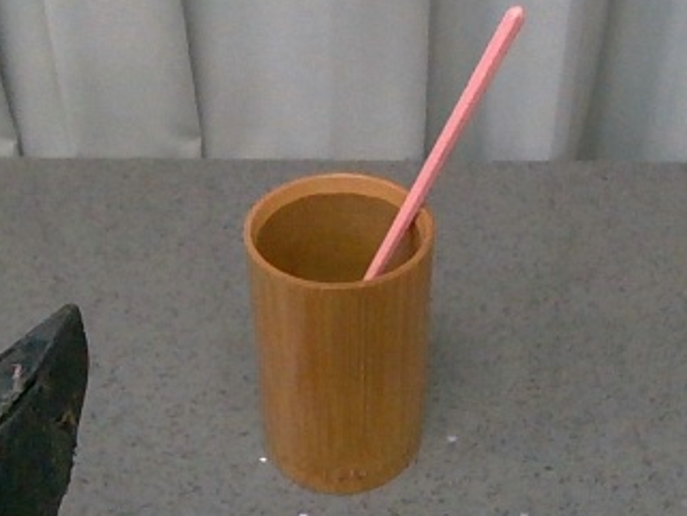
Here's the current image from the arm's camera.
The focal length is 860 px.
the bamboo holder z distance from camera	356 mm.
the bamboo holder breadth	75 mm.
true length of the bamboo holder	150 mm.
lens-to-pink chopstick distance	371 mm.
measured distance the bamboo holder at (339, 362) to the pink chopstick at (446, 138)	106 mm.
